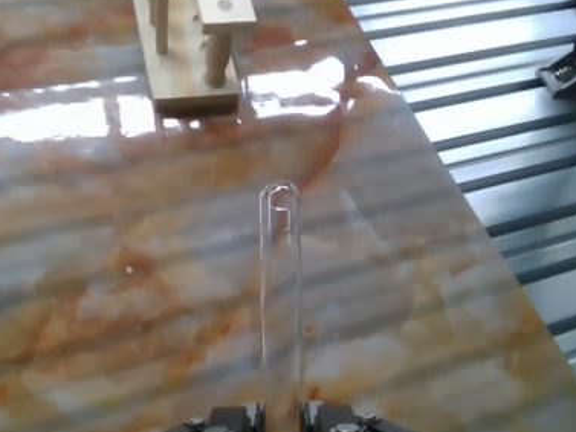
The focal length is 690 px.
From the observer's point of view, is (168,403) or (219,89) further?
(219,89)

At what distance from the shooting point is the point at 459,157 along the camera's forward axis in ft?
1.741

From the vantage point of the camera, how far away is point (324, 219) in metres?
0.479

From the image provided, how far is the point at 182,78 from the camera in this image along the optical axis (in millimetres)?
507

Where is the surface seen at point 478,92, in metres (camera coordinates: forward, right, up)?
(0.572, 0.158, 0.102)

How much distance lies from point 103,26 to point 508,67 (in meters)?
0.336

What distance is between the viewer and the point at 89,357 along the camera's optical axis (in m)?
0.401

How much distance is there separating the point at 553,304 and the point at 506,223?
6.7cm

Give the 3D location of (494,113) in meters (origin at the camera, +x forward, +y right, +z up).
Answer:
(0.562, 0.168, 0.083)

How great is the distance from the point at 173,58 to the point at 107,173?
10.7cm

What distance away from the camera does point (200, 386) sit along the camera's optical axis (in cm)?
40.4

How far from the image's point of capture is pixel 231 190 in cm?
47.7

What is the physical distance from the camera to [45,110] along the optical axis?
1.585ft

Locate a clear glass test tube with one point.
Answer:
(281, 284)

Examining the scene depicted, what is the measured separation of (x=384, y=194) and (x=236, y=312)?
14.4 cm

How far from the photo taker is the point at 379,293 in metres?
0.457

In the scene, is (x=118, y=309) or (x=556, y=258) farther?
(x=556, y=258)

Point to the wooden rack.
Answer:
(190, 16)

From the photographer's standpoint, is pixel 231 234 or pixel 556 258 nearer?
pixel 231 234
